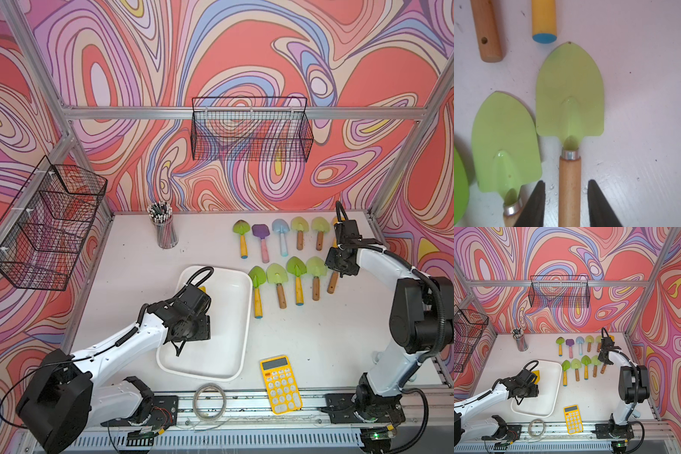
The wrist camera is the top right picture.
The distance from the fingertips to the light green shovel at column 569, row 102 is 74 mm.
